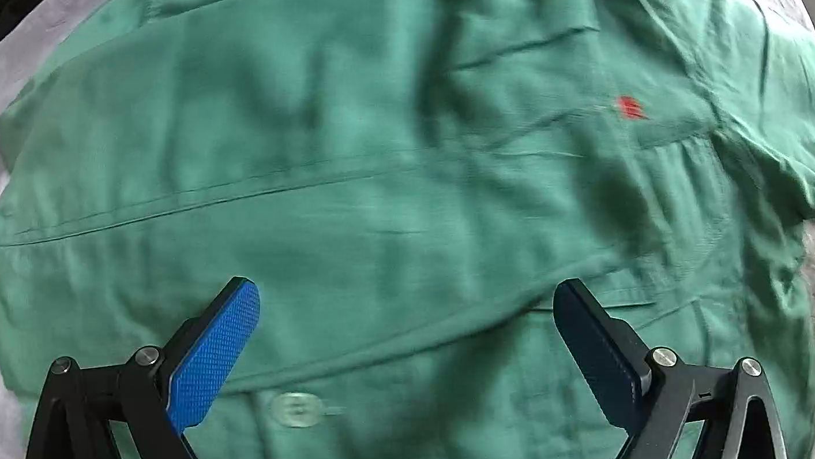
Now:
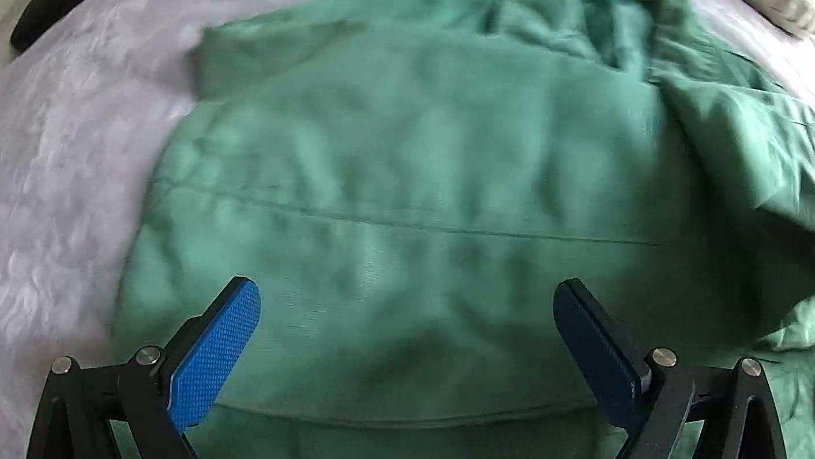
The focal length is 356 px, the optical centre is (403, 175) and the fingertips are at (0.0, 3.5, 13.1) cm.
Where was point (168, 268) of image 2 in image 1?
[5, 312]
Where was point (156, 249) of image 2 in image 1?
out of view
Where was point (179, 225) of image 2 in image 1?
[0, 278]
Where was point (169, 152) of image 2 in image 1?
out of view
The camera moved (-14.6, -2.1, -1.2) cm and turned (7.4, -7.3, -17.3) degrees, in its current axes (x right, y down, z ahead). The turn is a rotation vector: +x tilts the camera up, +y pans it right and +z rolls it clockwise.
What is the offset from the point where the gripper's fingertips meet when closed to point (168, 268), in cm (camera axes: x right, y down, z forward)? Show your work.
Same point in image 1: (5, 312)
Lens distortion: too large to triangulate
Estimated depth ≈ 14.2 cm
Right of the camera ≈ -11.5 cm
Down from the camera ≈ 4.5 cm
From the fingertips = (right, down, depth) - fingertips = (-11.5, 4.5, 14.2) - (0.0, 3.5, 13.1) = (-11.5, 1.0, 1.1) cm
Between the fingers? no
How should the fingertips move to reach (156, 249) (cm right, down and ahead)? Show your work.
Same point in image 1: out of view, so can't triangulate
Estimated depth ≈ 14.6 cm
Right of the camera ≈ -12.5 cm
Down from the camera ≈ 3.7 cm
From the fingertips = (right, down, depth) - fingertips = (-12.5, 3.7, 14.6) - (0.0, 3.5, 13.1) = (-12.5, 0.2, 1.5) cm
Between the fingers? no
